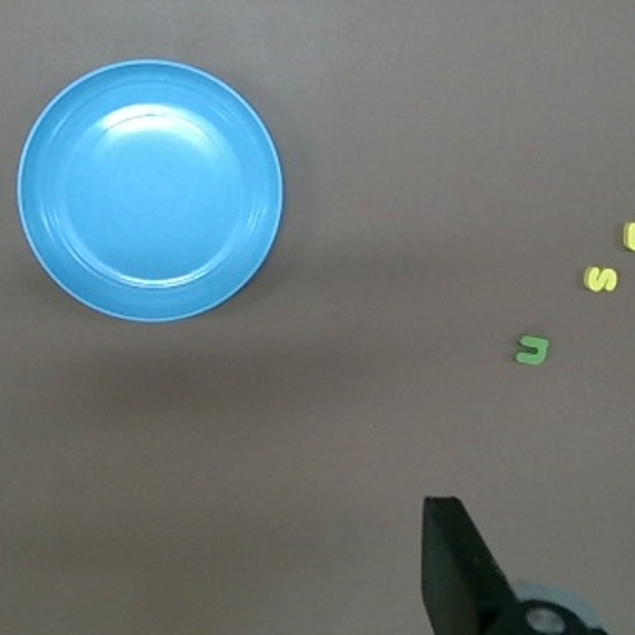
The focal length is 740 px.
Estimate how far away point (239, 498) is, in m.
0.622
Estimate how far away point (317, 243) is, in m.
0.593
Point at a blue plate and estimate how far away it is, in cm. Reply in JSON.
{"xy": [149, 189], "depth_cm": 57.4}
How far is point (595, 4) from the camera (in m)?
0.575
